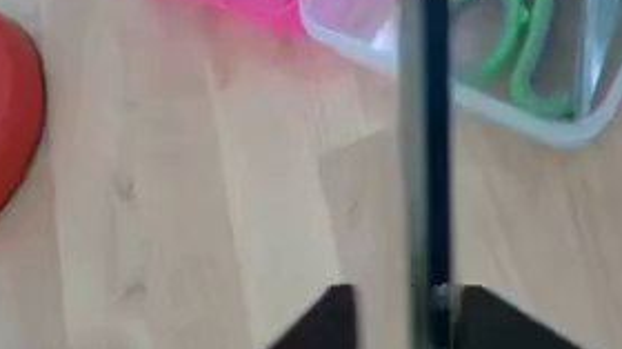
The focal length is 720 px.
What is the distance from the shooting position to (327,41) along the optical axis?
0.290 m

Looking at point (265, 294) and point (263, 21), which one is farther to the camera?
point (263, 21)

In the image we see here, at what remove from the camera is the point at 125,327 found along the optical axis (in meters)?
0.328

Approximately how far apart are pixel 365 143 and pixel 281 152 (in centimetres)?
4.0

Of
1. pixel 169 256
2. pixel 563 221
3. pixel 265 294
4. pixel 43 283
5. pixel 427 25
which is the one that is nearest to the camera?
pixel 427 25

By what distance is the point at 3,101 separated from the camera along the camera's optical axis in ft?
1.208

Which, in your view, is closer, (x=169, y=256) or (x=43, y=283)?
(x=169, y=256)

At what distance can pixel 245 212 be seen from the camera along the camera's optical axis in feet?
1.053

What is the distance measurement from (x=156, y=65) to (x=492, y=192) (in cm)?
18.3

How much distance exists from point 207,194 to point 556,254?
0.156 metres

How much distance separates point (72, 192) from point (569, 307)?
0.794 ft

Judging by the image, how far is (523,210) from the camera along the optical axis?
0.273 m

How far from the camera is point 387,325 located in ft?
0.919

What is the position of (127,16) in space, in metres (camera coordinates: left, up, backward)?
(0.096, 0.082, -0.385)

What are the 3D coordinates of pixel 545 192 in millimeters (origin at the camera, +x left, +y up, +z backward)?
(-90, -7, -271)

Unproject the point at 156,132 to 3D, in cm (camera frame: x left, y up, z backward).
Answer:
(7.4, 2.0, -35.4)

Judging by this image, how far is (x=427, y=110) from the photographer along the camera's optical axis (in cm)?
9.4

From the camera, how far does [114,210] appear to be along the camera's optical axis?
0.350 m

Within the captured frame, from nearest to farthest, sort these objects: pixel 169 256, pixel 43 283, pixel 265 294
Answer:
pixel 265 294, pixel 169 256, pixel 43 283

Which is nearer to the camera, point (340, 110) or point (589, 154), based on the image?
point (589, 154)

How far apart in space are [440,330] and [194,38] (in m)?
0.286

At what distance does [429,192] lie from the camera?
0.096m

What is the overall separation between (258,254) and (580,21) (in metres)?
0.162
